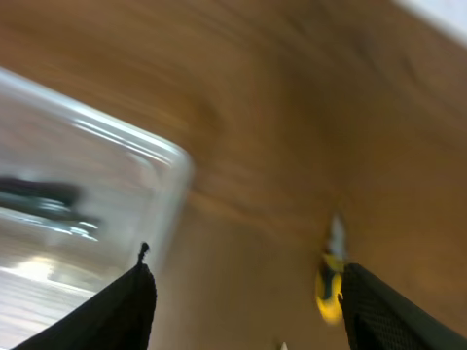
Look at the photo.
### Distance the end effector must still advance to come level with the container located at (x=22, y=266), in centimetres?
I'd say 17.1 centimetres.

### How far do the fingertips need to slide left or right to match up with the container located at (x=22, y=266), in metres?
Estimate: 0.223 metres to the left.

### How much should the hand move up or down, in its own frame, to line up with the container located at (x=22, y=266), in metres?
It's 0.142 metres down in the gripper's frame.

